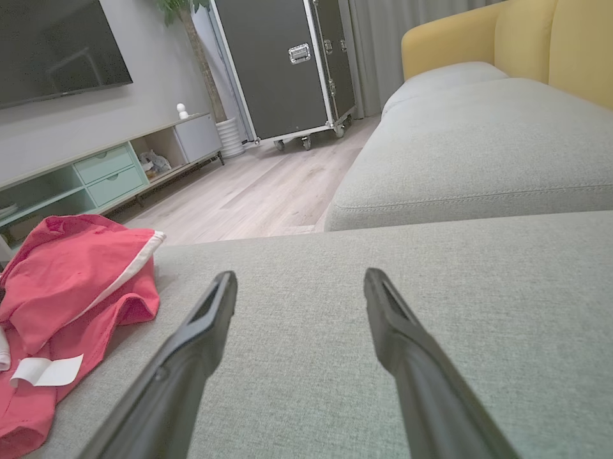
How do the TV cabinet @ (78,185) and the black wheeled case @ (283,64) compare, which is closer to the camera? The TV cabinet.
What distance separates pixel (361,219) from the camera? Approximately 21.4 inches.
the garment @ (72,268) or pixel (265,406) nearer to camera Pixel (265,406).
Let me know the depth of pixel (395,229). Approximately 14.3 inches.
